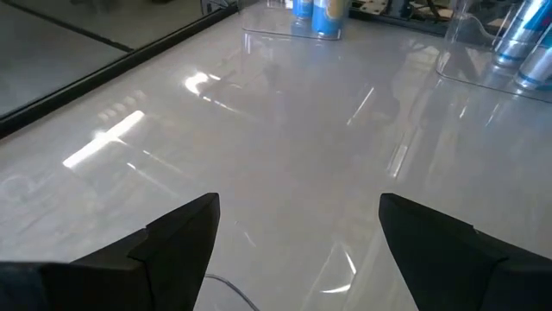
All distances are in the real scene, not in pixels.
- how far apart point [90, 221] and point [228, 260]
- Roughly 16.5 cm.
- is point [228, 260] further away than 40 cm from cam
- Nope.
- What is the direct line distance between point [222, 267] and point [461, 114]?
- Approximately 40.7 cm.
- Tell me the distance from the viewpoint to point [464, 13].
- I'd estimate 55.0 cm.
